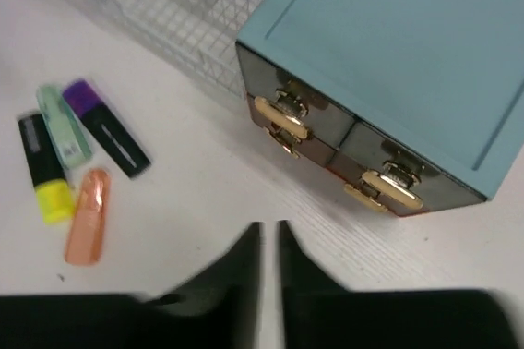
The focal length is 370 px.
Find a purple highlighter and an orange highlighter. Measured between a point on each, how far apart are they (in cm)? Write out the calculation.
Purple highlighter: pixel (93, 114), depth ≈ 32.8 cm
Orange highlighter: pixel (85, 238), depth ≈ 31.2 cm
Offset in the image plane ≈ 11.0 cm
Depth offset = 32.8 - 31.2 = 1.6 cm
Total distance = sqrt(offset in the image plane^2 + depth offset^2) = sqrt(11.0^2 + 1.6^2) = 11.1 cm
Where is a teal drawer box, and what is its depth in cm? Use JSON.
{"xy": [420, 67], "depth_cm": 20.1}
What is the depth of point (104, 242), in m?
0.32
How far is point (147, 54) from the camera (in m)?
0.36
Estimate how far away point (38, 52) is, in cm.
35.5
